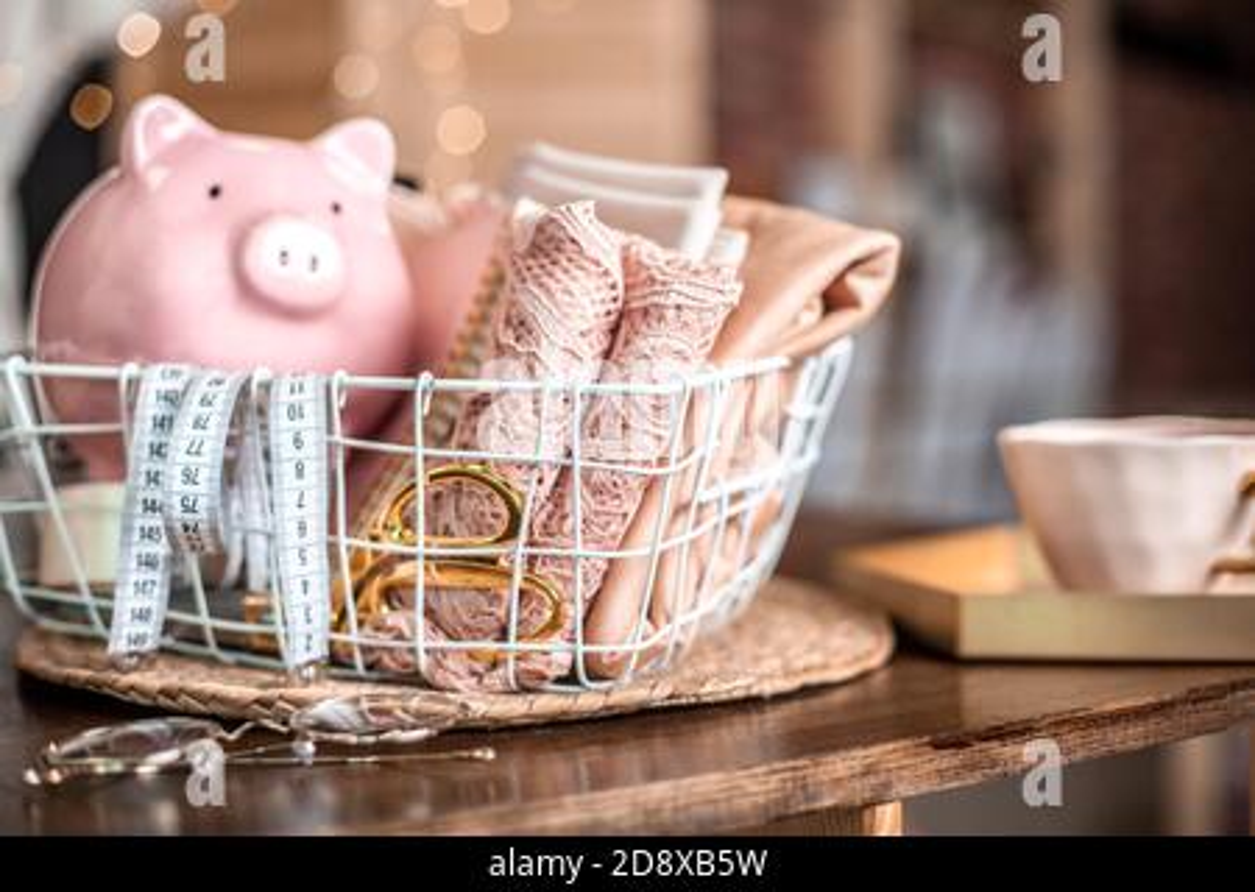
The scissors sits ninety-nine centimetres from the camera.
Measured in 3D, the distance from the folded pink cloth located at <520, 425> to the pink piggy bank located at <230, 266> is sixteen centimetres.
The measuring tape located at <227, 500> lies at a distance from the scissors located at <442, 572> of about nine centimetres.
